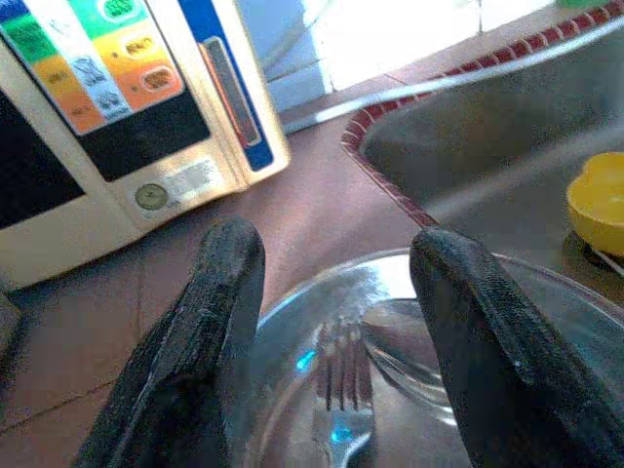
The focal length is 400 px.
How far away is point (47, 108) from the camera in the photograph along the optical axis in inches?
8.33

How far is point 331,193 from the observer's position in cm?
29.1

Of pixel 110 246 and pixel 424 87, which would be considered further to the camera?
pixel 424 87

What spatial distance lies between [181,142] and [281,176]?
96 mm

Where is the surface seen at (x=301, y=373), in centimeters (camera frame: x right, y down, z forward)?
(-0.6, 6.2, 17.3)

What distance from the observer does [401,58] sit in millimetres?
447

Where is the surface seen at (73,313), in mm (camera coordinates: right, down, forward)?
(-159, 53, 257)

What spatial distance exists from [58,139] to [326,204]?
169 millimetres

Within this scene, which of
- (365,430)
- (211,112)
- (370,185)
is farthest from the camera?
(370,185)

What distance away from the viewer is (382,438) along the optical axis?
0.491ft

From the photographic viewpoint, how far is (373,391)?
163 millimetres

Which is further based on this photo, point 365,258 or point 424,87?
point 424,87

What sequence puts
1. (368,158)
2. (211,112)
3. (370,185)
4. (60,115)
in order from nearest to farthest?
(60,115), (211,112), (370,185), (368,158)

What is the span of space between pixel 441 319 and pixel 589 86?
481 millimetres

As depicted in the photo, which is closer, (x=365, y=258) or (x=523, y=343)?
(x=523, y=343)

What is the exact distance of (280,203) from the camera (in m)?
0.297

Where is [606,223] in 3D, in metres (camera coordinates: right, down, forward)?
(0.250, -0.008, 0.332)

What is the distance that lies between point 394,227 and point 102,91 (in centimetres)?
18.7

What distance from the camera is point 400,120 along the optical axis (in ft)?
1.251

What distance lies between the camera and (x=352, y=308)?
0.608 ft

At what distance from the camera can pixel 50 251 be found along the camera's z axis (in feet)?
0.830

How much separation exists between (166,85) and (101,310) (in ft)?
0.487

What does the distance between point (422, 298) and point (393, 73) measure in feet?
1.297
